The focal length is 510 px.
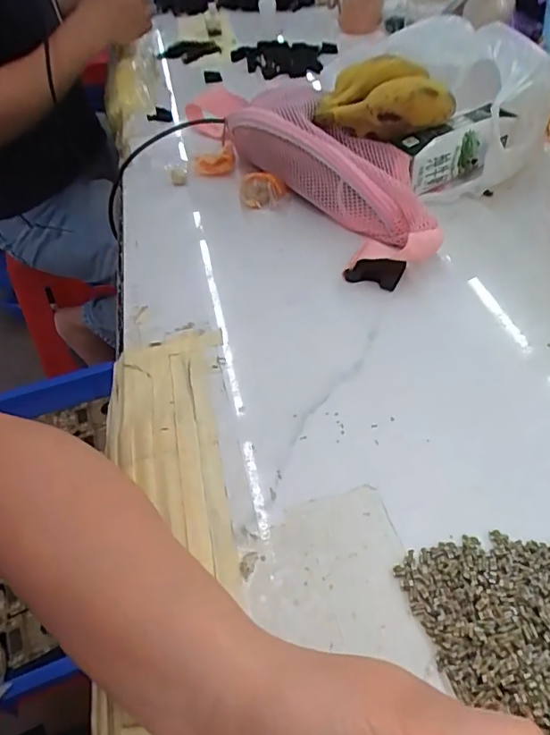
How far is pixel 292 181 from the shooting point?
0.501 meters

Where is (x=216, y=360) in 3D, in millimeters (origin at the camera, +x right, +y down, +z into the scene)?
(-43, -5, 374)

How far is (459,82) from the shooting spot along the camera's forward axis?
52.8 centimetres

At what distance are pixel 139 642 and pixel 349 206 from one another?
1.264ft

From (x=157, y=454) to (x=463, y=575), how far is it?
0.183 m

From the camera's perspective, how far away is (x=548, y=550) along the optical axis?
25.9cm

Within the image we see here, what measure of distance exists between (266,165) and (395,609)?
0.430 m

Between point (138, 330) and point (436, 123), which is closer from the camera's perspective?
point (138, 330)

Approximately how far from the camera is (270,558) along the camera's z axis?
0.894 feet

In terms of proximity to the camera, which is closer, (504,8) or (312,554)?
(312,554)

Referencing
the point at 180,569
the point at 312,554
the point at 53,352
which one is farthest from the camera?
the point at 53,352

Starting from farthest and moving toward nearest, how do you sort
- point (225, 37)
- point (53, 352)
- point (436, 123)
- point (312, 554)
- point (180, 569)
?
point (53, 352) → point (225, 37) → point (436, 123) → point (312, 554) → point (180, 569)

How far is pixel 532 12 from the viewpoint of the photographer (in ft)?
2.094

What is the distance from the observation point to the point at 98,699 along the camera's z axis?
0.237 m

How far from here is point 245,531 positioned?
0.284m

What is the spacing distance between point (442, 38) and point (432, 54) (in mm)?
18

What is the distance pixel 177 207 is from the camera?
519 millimetres

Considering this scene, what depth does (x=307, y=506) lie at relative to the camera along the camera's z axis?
0.293m

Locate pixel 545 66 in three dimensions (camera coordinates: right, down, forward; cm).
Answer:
(23.8, -26.4, 45.1)

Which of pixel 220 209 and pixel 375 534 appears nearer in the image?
pixel 375 534

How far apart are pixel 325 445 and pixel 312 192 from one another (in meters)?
0.269

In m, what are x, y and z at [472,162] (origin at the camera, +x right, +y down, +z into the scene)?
(0.193, -0.200, 0.501)

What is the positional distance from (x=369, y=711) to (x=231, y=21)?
110.6cm
